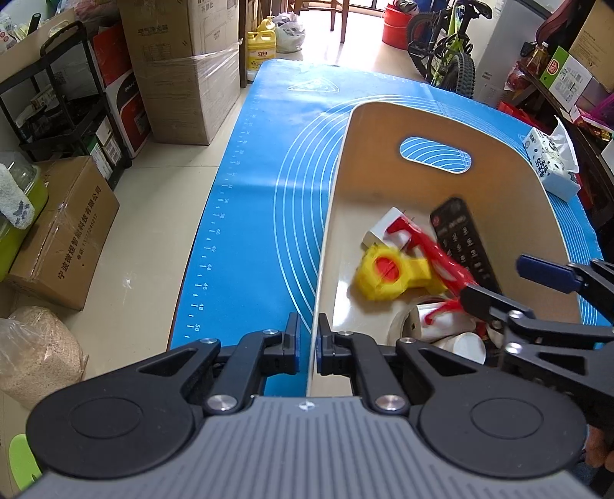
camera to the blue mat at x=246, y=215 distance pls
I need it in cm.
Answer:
Approximately 29.4 centimetres.
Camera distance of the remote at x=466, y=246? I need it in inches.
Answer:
It's about 10.0 inches away.
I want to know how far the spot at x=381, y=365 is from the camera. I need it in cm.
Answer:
The spot at x=381, y=365 sits about 7.5 centimetres away.
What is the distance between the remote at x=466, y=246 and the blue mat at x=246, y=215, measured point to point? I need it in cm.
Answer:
22.8 centimetres
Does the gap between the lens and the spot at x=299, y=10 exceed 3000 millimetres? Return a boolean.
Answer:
false
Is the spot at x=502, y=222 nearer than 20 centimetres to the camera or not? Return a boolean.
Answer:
false
